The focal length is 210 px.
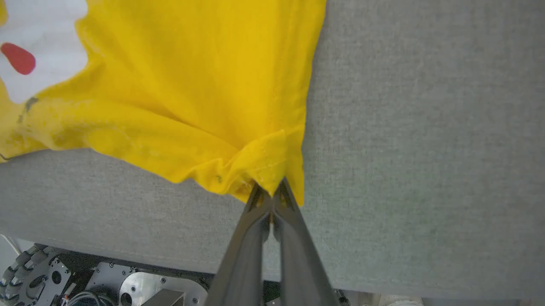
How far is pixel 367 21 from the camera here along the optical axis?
0.327 ft

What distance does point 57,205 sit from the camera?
14.8cm

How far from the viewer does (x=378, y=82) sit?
0.101 m

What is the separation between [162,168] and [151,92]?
42mm

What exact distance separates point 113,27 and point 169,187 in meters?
0.094

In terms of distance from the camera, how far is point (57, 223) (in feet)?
0.501

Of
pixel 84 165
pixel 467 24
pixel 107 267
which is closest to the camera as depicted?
pixel 467 24

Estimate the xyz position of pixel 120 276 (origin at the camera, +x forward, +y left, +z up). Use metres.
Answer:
(0.360, 0.267, -0.220)

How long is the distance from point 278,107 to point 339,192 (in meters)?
0.056

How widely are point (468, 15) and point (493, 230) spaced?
0.363ft

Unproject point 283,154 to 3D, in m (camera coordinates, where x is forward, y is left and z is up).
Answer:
(0.094, -0.005, -0.001)

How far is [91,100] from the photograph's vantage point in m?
0.116

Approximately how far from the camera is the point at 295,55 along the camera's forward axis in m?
0.101

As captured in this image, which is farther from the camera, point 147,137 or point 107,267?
point 107,267

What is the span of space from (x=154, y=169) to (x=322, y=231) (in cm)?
10.2

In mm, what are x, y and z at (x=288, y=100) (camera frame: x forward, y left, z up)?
(104, -8, 26)

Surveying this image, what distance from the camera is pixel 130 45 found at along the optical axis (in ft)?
0.358

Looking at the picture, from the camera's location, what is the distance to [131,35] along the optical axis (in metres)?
0.108

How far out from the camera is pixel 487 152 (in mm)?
98

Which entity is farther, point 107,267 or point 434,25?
point 107,267

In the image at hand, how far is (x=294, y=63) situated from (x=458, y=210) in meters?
0.113

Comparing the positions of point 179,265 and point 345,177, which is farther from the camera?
point 179,265

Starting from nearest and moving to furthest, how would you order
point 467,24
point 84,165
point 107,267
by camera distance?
point 467,24 < point 84,165 < point 107,267
